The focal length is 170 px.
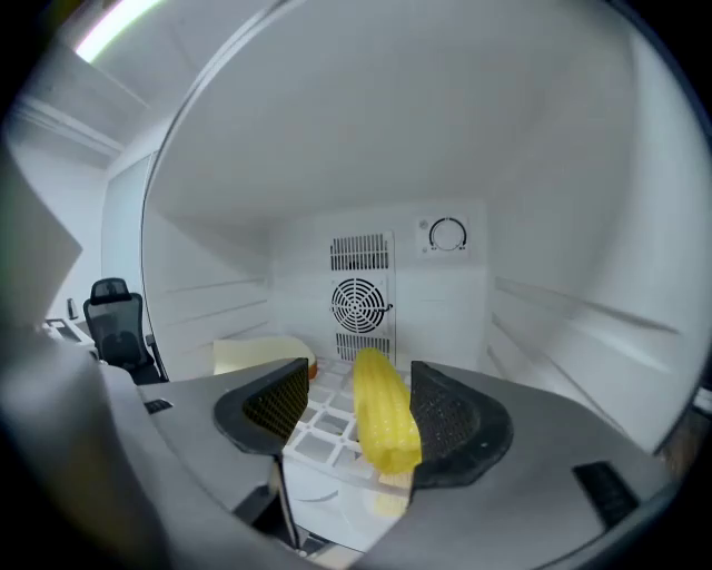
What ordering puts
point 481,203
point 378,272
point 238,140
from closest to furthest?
point 238,140 < point 481,203 < point 378,272

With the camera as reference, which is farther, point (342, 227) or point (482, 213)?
point (342, 227)

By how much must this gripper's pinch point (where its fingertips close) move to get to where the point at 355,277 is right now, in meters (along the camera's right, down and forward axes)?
(0.004, -0.056, 0.126)

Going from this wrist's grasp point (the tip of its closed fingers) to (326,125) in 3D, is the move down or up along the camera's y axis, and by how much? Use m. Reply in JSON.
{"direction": "up", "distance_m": 0.141}

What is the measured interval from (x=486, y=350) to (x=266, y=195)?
0.30 metres

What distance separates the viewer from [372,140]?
0.09m

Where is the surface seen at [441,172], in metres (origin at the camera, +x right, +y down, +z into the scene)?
(0.070, -0.091, 0.119)

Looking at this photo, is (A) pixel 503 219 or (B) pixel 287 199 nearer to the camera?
(A) pixel 503 219

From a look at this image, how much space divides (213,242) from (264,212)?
0.296ft

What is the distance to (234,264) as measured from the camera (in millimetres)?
229

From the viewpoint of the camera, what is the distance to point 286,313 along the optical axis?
29.5cm

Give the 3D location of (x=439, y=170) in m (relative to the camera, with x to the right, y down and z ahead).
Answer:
(0.069, -0.091, 0.118)

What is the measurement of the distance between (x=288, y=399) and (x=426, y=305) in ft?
0.61

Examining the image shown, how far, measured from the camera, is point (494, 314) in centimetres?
15.2

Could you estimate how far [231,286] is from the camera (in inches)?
8.88

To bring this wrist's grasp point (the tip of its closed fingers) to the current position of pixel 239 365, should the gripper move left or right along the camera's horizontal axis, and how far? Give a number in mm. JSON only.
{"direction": "left", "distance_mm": 137}

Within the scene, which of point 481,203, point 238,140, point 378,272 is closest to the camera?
point 238,140

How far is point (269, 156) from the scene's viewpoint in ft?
0.32

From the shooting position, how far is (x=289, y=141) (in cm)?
8.6

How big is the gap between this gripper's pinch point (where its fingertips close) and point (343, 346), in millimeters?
159

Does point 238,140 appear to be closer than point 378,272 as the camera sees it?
Yes

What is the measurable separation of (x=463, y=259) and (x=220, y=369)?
0.31m

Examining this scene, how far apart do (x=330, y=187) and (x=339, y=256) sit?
107 mm

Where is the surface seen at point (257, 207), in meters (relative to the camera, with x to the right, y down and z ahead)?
(-0.123, -0.089, 0.180)

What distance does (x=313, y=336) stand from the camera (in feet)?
0.92

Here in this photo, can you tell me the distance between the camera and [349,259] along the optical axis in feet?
0.78

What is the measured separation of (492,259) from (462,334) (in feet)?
0.32
